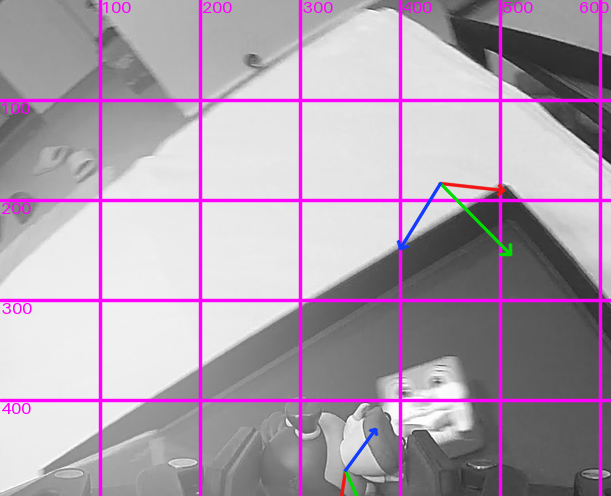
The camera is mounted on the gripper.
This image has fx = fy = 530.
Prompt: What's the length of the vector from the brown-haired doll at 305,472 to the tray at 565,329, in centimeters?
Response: 20.6

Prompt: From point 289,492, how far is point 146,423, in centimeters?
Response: 25.8

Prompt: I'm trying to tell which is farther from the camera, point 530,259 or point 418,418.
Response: point 530,259

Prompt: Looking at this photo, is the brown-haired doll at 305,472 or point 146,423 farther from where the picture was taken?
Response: point 146,423

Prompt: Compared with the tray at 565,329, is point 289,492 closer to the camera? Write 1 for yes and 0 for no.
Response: 1

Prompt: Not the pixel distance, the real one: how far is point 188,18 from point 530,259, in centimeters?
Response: 132.8

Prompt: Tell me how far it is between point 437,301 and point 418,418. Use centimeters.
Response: 9.4

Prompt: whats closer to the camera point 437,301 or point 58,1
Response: point 437,301

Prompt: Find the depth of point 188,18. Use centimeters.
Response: 135.7

